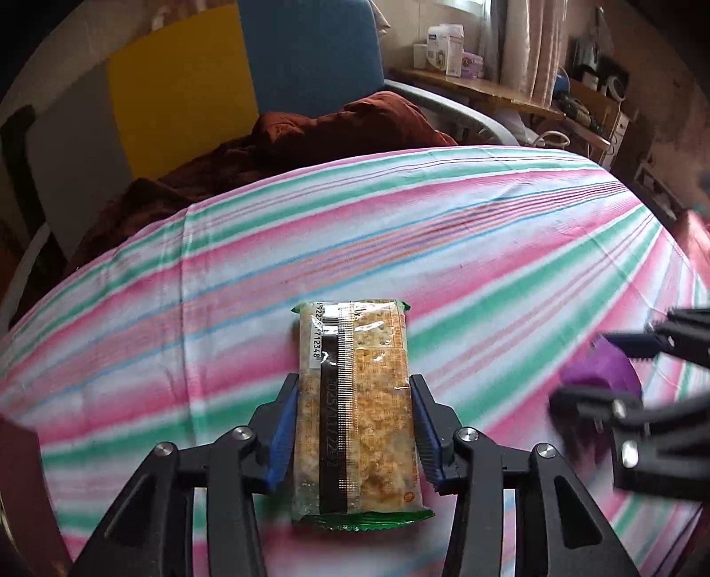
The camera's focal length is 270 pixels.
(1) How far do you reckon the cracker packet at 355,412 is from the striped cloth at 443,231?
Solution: Approx. 5.7 inches
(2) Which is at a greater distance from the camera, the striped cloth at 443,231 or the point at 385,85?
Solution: The point at 385,85
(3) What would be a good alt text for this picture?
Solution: A black gripper closes around a clear-wrapped snack packet while a second gripper holds something purple nearby.
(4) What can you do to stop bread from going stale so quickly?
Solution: Keep it wrapped up or freeze it.
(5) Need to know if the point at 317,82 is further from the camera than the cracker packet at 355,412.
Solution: Yes
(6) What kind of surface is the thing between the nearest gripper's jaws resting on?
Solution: It's on a surface covered with a white cloth that has pink, green and blue stripes.
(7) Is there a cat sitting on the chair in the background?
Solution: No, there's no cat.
